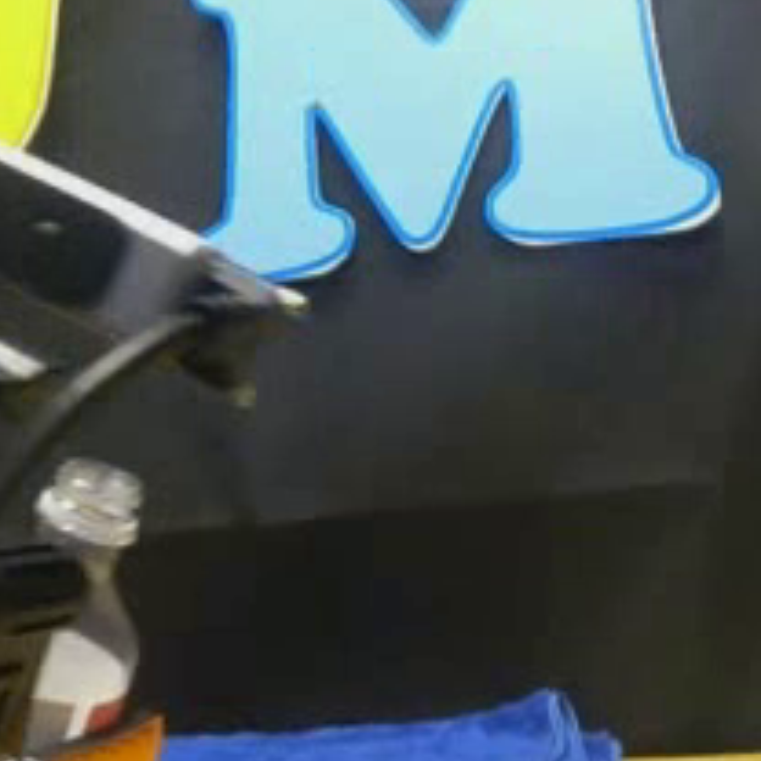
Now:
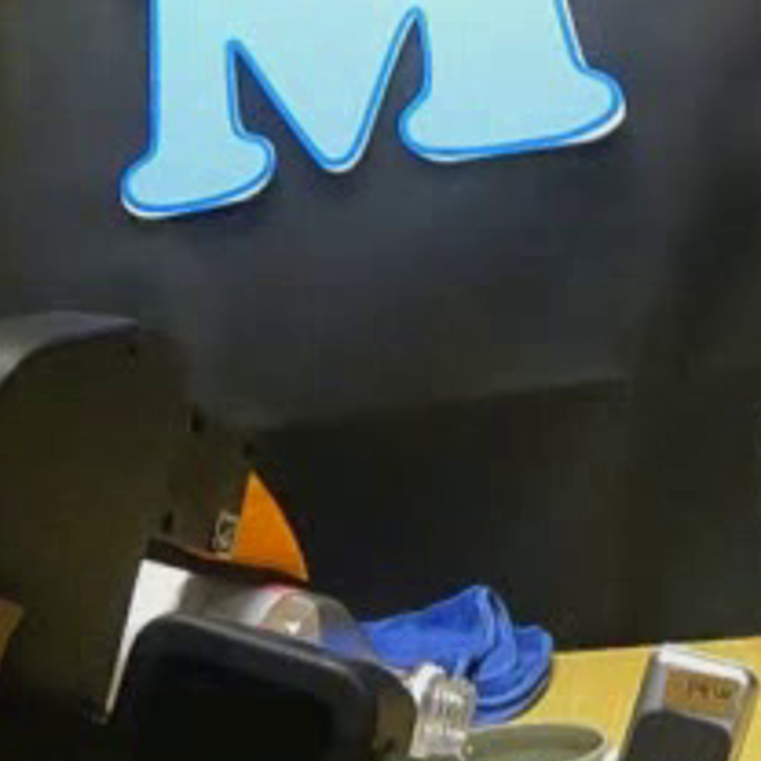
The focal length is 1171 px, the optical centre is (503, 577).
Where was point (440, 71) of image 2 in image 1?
[529, 149]
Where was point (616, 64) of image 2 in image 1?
[711, 149]
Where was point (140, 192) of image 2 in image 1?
[212, 260]
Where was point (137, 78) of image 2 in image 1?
[212, 139]
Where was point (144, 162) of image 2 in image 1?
[217, 229]
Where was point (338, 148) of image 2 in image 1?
[421, 225]
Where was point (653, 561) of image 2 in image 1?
[728, 669]
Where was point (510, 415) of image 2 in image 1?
[589, 511]
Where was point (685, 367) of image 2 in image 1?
out of view
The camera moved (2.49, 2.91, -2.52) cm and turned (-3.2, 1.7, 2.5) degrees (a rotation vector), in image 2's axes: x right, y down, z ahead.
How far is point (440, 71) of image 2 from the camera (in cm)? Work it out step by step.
In image 1: (529, 149)
Lens distortion: too large to triangulate
Depth: about 72.0 cm
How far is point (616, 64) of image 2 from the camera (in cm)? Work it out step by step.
In image 1: (711, 149)
Lens distortion: too large to triangulate
Depth: about 71.3 cm
